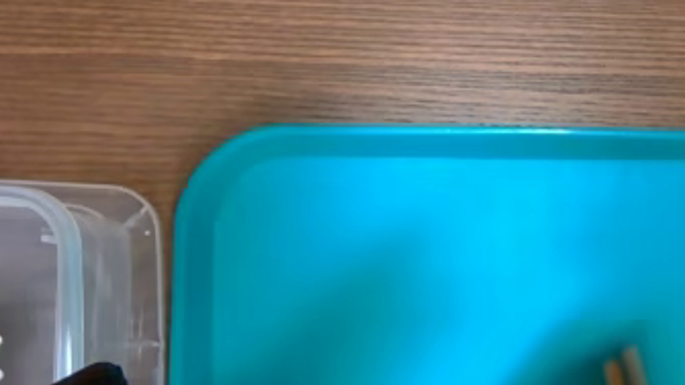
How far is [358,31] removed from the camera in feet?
1.066

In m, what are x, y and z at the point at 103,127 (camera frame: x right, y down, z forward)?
(-0.107, -0.030, 0.324)

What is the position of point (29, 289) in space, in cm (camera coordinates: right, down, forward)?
(-13.4, 4.2, 31.6)

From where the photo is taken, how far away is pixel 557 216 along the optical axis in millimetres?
319

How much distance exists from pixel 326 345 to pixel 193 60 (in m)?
0.147

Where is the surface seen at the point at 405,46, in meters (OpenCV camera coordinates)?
(0.032, -0.072, 0.325)

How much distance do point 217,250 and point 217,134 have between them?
0.177 ft

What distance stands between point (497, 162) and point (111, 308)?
18.8cm

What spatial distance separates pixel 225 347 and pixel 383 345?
72 millimetres

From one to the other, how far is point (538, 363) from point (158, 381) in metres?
0.174

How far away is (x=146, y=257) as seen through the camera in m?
0.315

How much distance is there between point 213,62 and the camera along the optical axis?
32.5 centimetres

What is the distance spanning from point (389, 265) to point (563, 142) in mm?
103

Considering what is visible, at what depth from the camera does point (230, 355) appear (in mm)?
318

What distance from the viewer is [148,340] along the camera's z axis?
31.2 cm

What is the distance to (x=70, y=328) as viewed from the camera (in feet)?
0.741

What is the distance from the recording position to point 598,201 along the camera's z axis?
31.9 centimetres

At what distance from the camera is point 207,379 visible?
1.037 feet
